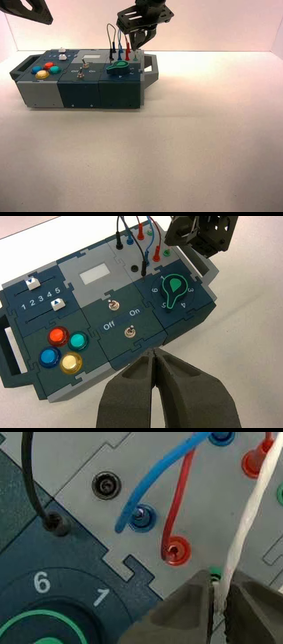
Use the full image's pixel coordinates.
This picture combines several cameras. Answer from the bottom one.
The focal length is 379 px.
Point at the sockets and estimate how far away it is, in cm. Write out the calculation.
Pixel: (107, 485)
Endpoints: (91, 485), (120, 485)
Size in the image = 120 - 91 = 29 px
True size ≈ 1.4 cm
Distance = focal length × true size / size in the image = 379 × 1.4 / 29 = 18.3 cm
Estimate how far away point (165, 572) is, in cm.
17.9
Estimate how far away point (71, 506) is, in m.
0.180
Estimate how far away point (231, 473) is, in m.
0.184
